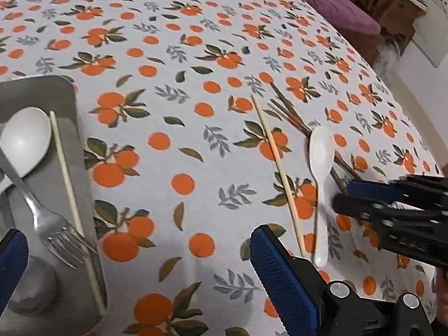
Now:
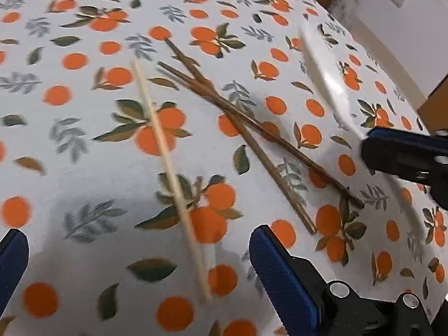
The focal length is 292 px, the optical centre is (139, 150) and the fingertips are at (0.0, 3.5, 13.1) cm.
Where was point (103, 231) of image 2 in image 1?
[243, 203]
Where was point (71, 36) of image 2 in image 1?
[205, 67]
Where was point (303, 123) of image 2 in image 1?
[356, 154]
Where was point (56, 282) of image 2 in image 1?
[213, 233]
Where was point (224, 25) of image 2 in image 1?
[306, 78]
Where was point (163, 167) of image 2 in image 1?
[277, 168]
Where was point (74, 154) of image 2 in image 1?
[221, 151]
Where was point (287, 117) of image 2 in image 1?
[347, 149]
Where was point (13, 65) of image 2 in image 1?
[165, 80]
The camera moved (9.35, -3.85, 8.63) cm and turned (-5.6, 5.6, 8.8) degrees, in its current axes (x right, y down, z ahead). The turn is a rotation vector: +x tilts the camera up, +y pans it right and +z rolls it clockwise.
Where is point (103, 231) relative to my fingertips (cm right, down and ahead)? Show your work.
Same point in image 1: (243, 203)
Lens distortion: too large to triangulate
Depth by eye ≈ 16.8 cm
Right of the camera = (x - centre x) × depth / focal length = (103 - 139) × 16.8 / 292 = -2.1 cm
Down from the camera = (y - centre y) × depth / focal length = (231 - 150) × 16.8 / 292 = 4.7 cm
Offset = (right, down, depth) - fingertips = (-2.1, 4.7, 16.8) - (0.0, 3.5, 13.1) = (-2.1, 1.2, 3.7) cm
Between the fingers? no
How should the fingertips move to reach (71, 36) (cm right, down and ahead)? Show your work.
Same point in image 1: (205, 67)
Lens distortion: too large to triangulate
Depth by eye ≈ 25.4 cm
Right of the camera ≈ -6.4 cm
Down from the camera ≈ -10.7 cm
Offset = (right, down, depth) - fingertips = (-6.4, -10.7, 25.4) - (0.0, 3.5, 13.1) = (-6.4, -14.2, 12.3) cm
Between the fingers? no
